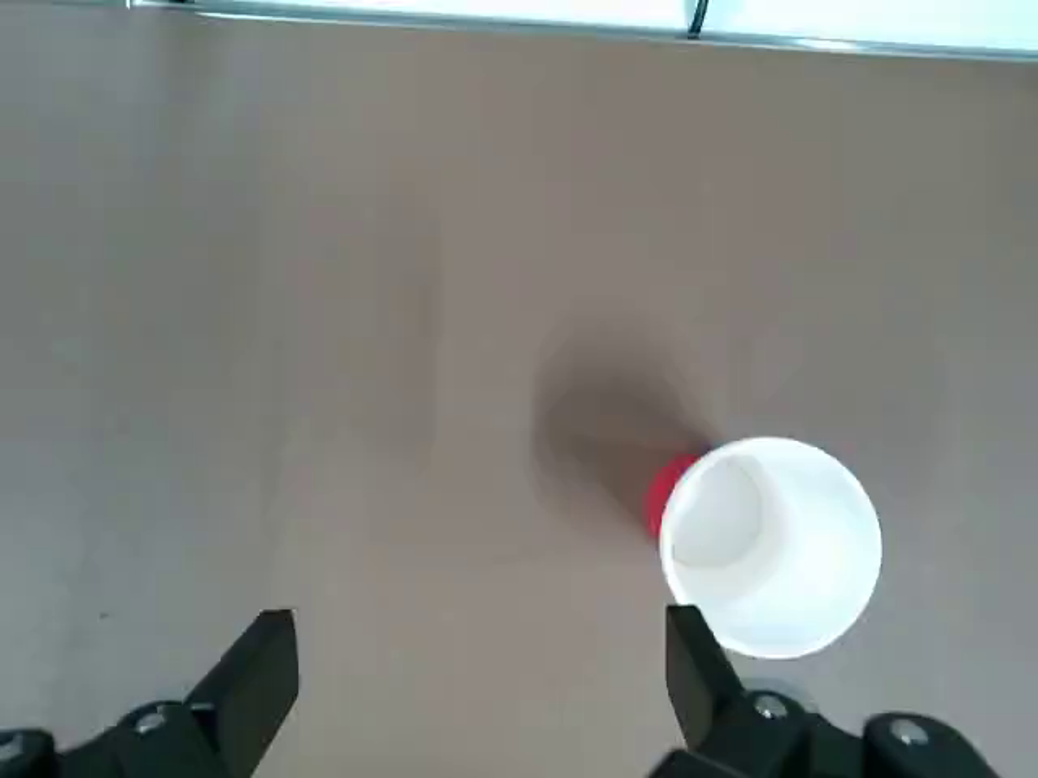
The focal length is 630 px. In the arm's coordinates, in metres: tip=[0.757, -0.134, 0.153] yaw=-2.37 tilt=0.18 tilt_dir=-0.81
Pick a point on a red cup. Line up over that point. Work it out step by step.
Red cup: pixel (766, 542)
Going straight down, the gripper lands at: (504, 526)
Error right in the picture ≈ 0.116 m
Error up in the picture ≈ -0.004 m
Picture right, in the arm's axes = (cos(yaw), sin(yaw)) = (cos(-2.37), sin(-2.37)) = (-0.717, -0.697)
Picture up, in the arm's axes = (-sin(yaw), cos(yaw)) = (0.697, -0.717)
Move = error right × picture right + error up × picture up = 0.116 × (-0.717, -0.697) + (-0.004) × (0.697, -0.717) = (-0.086, -0.078) m
New position = tip + move = (0.757, -0.134) + (-0.086, -0.078) = (0.671, -0.212) m
Length of the move = √((-0.086)² + (-0.078)²) = 0.116 m
Already lined up (within 0.02 m)? 0.116 ≥ 0.02, so no
